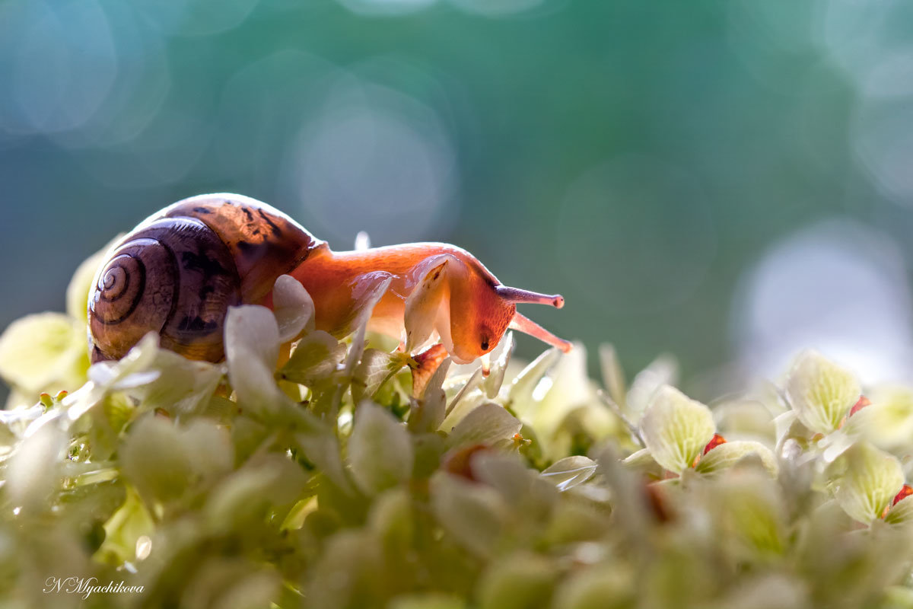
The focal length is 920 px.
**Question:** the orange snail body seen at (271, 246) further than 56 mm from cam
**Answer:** Yes

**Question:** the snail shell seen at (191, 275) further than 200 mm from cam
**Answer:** No

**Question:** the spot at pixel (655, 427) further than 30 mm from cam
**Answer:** Yes

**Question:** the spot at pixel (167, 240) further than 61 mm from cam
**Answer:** Yes

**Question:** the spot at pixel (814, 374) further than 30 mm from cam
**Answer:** Yes

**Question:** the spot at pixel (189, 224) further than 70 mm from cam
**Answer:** Yes

